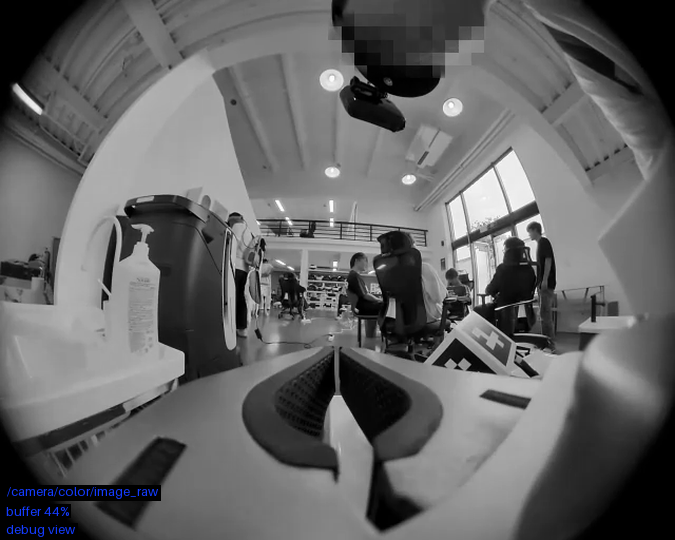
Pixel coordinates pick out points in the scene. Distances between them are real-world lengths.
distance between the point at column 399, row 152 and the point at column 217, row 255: 661 cm
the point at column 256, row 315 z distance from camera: 328 cm
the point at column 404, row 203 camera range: 661 cm
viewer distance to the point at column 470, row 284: 240 cm
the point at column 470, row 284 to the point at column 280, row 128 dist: 711 cm
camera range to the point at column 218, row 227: 73 cm
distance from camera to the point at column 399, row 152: 486 cm
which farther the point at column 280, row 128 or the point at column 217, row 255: the point at column 280, row 128
